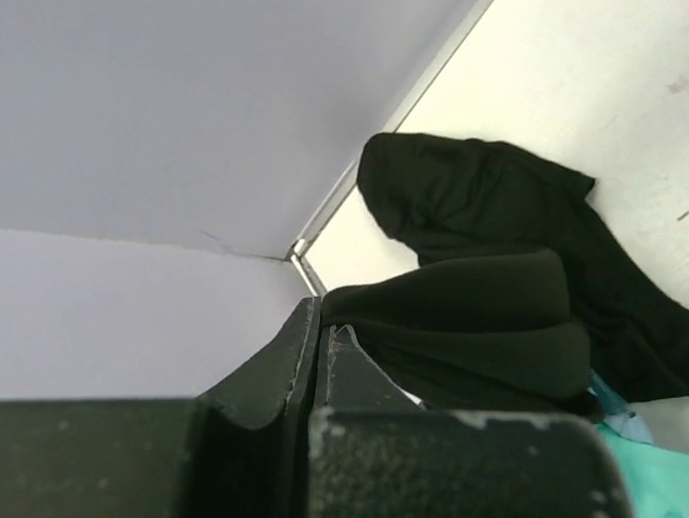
Question: Guess how far the spot at pixel 161,179 is from the lens. I need it in centimeters. Reply in plain English.
Answer: The depth of the spot at pixel 161,179 is 62.4 cm.

Question: Measure the straight-line distance from the spot at pixel 594,36 to the spot at pixel 151,464. I need it in centimeters. Reply in plain English.
Answer: Measured point to point, the spot at pixel 594,36 and the spot at pixel 151,464 are 63.9 cm apart.

Question: Say the depth of the spot at pixel 0,199. I need it in centimeters. Reply in plain English.
Answer: The camera is separated from the spot at pixel 0,199 by 53.3 cm.

Question: Report the depth value at the spot at pixel 151,464. I need it in centimeters. Reply in plain English.
Answer: The camera is separated from the spot at pixel 151,464 by 3.1 cm.

Question: Let me check the distance from the spot at pixel 0,199 to the spot at pixel 602,224. I need it in centimeters. Reply in plain English.
Answer: The straight-line distance between the spot at pixel 0,199 and the spot at pixel 602,224 is 65.0 cm.

